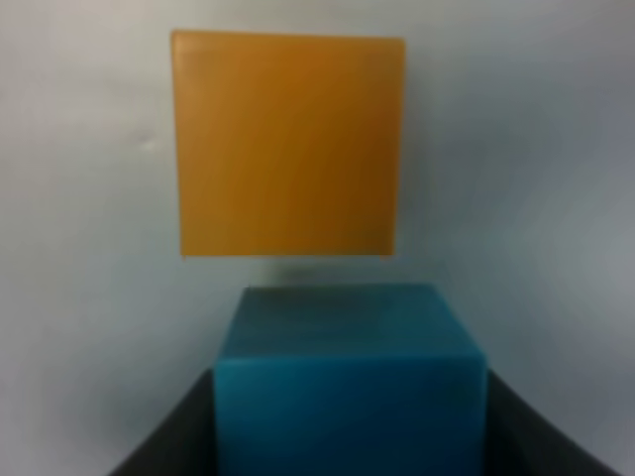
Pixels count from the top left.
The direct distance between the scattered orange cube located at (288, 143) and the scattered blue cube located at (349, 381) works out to 43 mm.
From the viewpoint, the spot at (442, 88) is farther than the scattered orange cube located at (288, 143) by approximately 35 mm.
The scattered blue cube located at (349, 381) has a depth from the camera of 96 mm.
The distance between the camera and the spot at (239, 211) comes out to 111 mm.
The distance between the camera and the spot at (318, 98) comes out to 108 mm.
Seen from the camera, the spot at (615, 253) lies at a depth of 156 mm.
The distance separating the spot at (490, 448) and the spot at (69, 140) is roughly 108 mm.
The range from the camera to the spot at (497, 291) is 157 mm.
